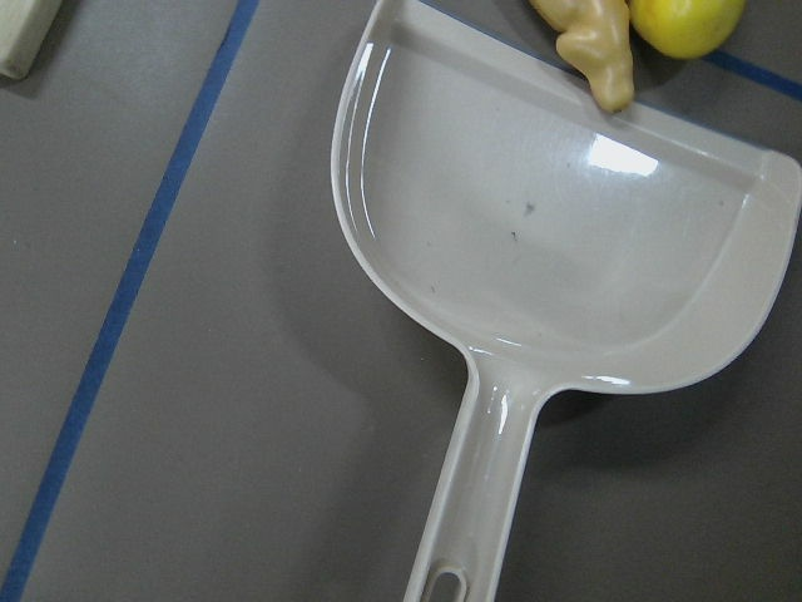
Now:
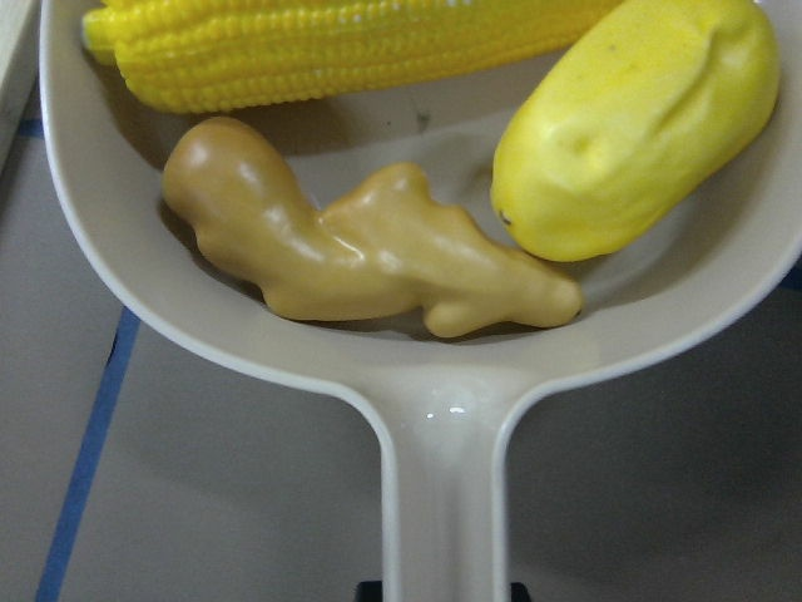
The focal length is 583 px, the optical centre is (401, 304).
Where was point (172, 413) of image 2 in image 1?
[278, 94]
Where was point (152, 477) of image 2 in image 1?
[257, 143]
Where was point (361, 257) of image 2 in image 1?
out of view
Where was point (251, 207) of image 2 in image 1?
out of view
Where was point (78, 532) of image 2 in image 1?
[189, 179]
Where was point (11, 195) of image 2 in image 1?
out of view
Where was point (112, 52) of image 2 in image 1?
out of view
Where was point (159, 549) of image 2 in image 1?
[261, 200]
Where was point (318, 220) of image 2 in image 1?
out of view
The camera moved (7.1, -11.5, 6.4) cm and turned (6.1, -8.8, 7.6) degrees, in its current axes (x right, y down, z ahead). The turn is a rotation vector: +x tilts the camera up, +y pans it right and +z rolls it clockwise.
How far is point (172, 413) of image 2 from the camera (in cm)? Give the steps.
Match in image 1: (278, 94)
Lens distortion: small
Corrected for the turn = (278, 94) rotated by (-6.1, 8.8, -7.6) degrees = (350, 177)
Disparity in y = 177 - 413 = -236 px
Pixels from centre = 177 - 304 = -127 px
Depth = (focal length * move down - pixels from centre * move ahead) / disparity = (583 * (-11.5) - (-127) * 6.4) / (-236) = (-6704.5 - (-812.8)) / (-236) = -5891.7 / (-236) = 25.0 cm
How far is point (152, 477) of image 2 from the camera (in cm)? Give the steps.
Match in image 1: (257, 143)
Lens distortion: small
Corrected for the turn = (257, 143) rotated by (-6.1, 8.8, -7.6) degrees = (336, 225)
Disparity in y = 225 - 477 = -252 px
Pixels from centre = 225 - 304 = -79 px
Depth = (focal length * move down - pixels from centre * move ahead) / disparity = (583 * (-11.5) - (-79) * 6.4) / (-252) = (-6704.5 - (-505.6)) / (-252) = -6198.9 / (-252) = 24.6 cm
